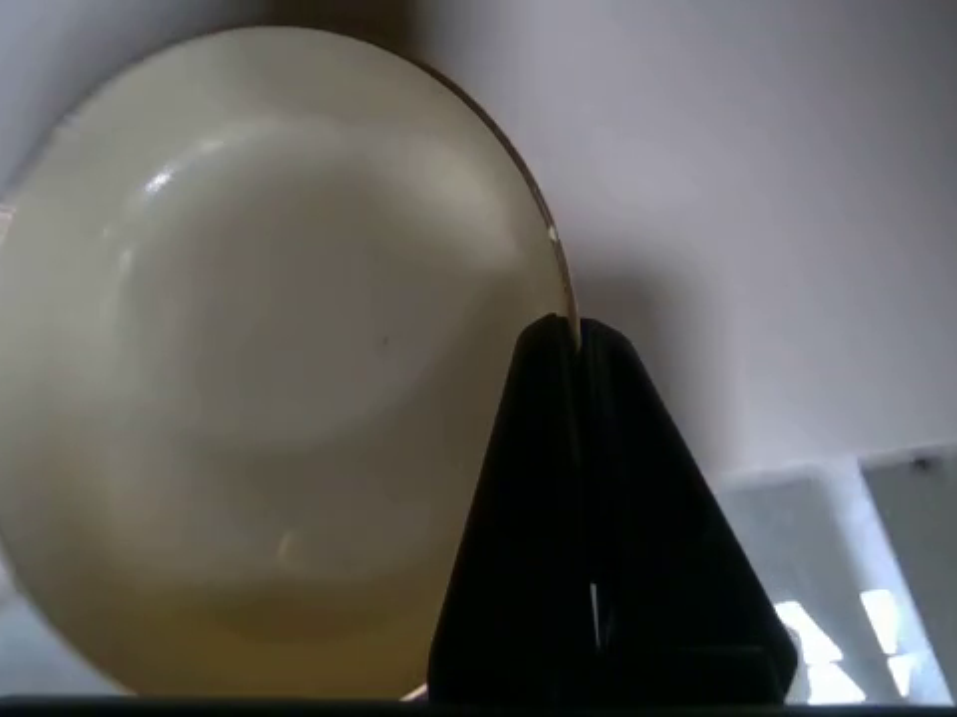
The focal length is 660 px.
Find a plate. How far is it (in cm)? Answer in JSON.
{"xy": [272, 267], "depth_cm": 17.4}
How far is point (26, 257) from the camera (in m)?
0.166
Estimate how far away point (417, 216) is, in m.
0.165
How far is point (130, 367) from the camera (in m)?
0.178
